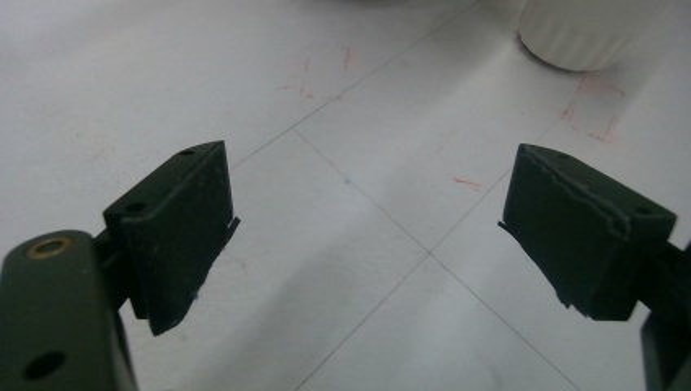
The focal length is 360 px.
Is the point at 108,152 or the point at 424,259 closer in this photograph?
the point at 424,259

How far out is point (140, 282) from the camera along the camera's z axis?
7.1 cm

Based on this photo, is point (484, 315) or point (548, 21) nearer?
point (484, 315)

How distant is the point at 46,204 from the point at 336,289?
5.30 inches

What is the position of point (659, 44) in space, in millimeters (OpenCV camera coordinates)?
(198, -95, 222)

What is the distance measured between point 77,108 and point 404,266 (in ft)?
0.607

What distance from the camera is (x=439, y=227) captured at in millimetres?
158

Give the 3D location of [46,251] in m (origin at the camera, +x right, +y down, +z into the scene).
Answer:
(-0.056, 0.010, 0.066)

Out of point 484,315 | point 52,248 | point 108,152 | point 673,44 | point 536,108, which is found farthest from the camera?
point 673,44

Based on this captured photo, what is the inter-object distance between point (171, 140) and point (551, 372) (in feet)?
0.635

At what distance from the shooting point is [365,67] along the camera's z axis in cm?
20.6

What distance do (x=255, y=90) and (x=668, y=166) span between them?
0.717 ft

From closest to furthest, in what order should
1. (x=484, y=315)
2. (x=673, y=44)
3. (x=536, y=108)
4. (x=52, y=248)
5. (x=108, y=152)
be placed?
(x=52, y=248)
(x=484, y=315)
(x=108, y=152)
(x=536, y=108)
(x=673, y=44)

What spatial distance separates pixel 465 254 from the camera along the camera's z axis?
0.500 feet

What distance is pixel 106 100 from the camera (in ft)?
0.613

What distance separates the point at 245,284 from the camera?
14.3 cm

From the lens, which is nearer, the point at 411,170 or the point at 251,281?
the point at 251,281

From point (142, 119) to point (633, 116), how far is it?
26.4cm

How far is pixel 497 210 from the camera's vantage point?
16.3 cm

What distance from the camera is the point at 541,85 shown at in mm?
204

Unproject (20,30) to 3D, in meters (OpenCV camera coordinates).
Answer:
(-0.194, -0.099, 0.210)

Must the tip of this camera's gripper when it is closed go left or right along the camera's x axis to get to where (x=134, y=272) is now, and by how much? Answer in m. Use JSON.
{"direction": "left", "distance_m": 0.047}

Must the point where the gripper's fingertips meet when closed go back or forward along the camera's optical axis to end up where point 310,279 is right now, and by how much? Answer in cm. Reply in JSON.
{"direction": "forward", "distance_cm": 3.7}

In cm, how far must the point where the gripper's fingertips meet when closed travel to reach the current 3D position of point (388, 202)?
5.9

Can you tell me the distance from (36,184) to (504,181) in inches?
8.61

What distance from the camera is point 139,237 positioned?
67mm

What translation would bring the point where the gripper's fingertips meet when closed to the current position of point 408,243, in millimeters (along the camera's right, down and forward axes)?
(23, 25, 47)
